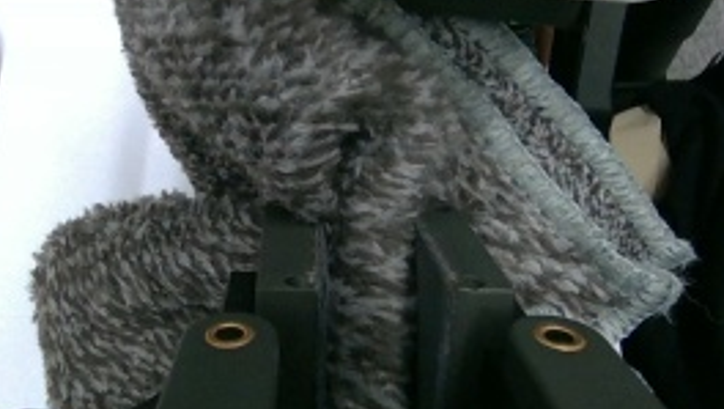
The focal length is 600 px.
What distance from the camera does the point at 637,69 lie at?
0.521 m

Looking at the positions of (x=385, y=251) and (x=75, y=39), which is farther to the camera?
(x=75, y=39)

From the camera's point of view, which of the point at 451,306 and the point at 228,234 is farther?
the point at 228,234

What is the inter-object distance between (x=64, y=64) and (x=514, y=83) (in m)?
0.270

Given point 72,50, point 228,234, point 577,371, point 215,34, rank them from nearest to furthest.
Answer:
point 577,371 < point 215,34 < point 228,234 < point 72,50

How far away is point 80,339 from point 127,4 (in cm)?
7.1

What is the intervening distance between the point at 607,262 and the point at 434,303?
0.044m

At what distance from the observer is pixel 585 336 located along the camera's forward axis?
7.4 cm

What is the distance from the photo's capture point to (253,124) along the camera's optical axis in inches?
3.61

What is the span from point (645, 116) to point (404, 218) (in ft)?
1.205

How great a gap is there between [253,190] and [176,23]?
0.031 metres

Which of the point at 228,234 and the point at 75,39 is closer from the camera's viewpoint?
the point at 228,234

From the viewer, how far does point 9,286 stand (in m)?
0.264

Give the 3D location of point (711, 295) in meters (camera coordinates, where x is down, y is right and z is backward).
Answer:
(0.047, 0.181, -0.328)

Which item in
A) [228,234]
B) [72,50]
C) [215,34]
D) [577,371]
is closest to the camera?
[577,371]

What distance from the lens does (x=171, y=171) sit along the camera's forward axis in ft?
0.927

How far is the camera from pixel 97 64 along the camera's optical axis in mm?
298

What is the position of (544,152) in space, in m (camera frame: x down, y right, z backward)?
(-0.009, 0.033, -0.111)

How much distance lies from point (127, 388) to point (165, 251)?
0.029 metres

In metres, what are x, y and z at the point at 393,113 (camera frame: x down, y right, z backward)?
(-0.014, 0.005, -0.092)

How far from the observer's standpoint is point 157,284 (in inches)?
4.50

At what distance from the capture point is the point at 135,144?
0.938 ft

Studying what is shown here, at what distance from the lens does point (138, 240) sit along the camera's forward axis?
11.8cm
